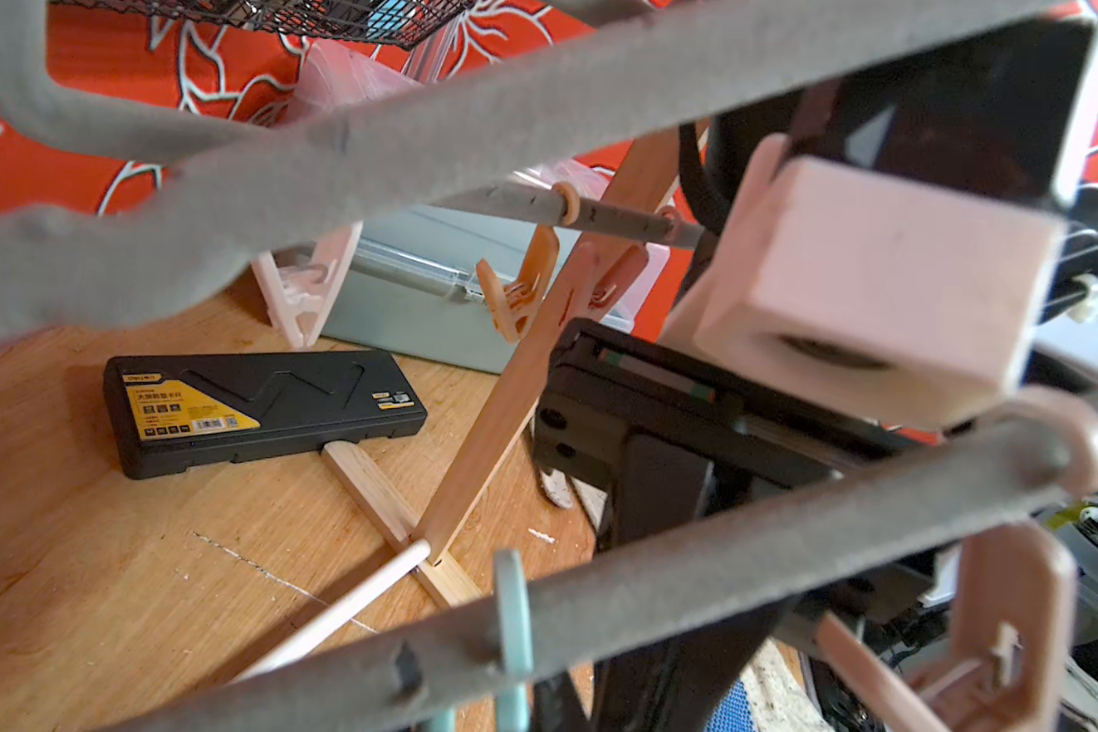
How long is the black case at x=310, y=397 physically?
24.5 centimetres

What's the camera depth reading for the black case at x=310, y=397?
46.7 centimetres

